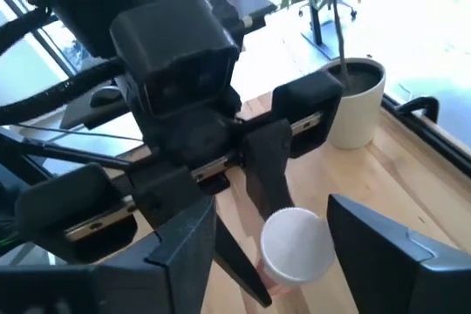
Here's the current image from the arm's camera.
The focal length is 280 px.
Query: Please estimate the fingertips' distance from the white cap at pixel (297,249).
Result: 1.8 cm
